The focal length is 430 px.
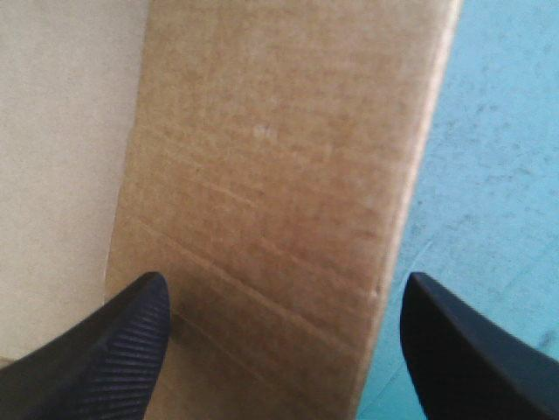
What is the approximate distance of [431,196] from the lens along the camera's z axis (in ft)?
0.632

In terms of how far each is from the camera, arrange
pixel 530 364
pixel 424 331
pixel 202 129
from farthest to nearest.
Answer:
1. pixel 202 129
2. pixel 424 331
3. pixel 530 364

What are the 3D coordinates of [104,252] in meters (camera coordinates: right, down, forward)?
(-0.078, 0.028, 0.194)

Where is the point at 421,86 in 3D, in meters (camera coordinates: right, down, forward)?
(0.027, -0.020, 0.082)

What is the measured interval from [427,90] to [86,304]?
178 millimetres

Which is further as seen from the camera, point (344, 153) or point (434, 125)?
point (434, 125)

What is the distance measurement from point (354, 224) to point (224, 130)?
50 millimetres

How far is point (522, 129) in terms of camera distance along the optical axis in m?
0.189

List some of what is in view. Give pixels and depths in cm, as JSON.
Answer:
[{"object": "brown wall", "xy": [279, 149], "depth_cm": 10.6}]

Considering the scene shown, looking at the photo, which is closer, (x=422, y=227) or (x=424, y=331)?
(x=424, y=331)

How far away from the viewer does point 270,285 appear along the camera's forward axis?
107 mm

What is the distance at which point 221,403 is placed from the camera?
0.394 ft

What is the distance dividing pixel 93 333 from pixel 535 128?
189mm

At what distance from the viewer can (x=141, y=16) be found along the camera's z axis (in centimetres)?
18.2

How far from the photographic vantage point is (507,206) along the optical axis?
19.3 centimetres

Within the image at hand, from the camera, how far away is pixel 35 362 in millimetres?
76

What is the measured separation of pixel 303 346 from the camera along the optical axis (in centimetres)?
10.0

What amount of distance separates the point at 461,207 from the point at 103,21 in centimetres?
17.4
